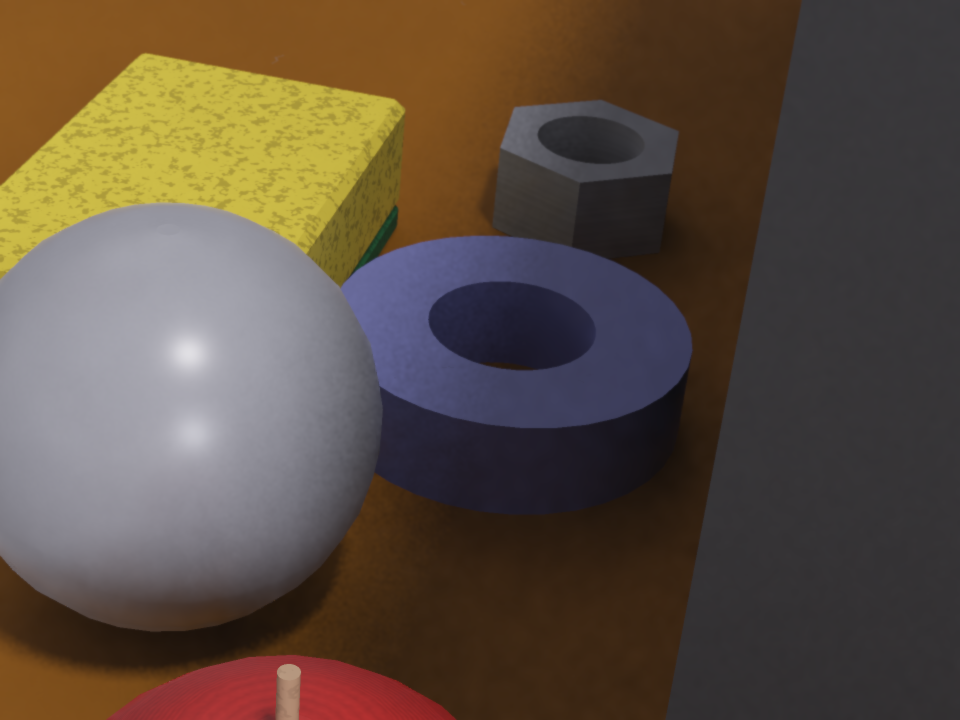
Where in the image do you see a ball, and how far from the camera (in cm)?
(178,416), 25.6 cm

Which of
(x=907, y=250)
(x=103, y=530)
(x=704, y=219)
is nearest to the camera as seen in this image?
(x=907, y=250)

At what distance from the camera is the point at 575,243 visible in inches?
15.98

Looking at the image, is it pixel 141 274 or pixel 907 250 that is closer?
pixel 907 250

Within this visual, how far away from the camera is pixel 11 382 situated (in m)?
0.261

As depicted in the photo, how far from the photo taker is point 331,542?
0.922 ft

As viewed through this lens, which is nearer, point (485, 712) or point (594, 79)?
point (485, 712)

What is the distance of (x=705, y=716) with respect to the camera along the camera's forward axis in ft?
0.599

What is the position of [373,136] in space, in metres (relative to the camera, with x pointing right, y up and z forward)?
(-0.022, 0.047, 0.384)

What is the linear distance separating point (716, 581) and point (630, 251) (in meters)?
0.244

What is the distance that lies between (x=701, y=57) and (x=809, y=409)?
0.365 meters

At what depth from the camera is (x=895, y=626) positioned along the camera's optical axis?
0.172 m

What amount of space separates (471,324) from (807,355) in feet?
0.684

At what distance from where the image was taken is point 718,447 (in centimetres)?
16.6

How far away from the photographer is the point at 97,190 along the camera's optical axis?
353 mm

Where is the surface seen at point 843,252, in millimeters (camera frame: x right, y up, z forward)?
(30, 9, 153)

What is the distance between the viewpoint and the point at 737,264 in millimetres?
415

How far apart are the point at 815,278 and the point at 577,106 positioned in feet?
0.920
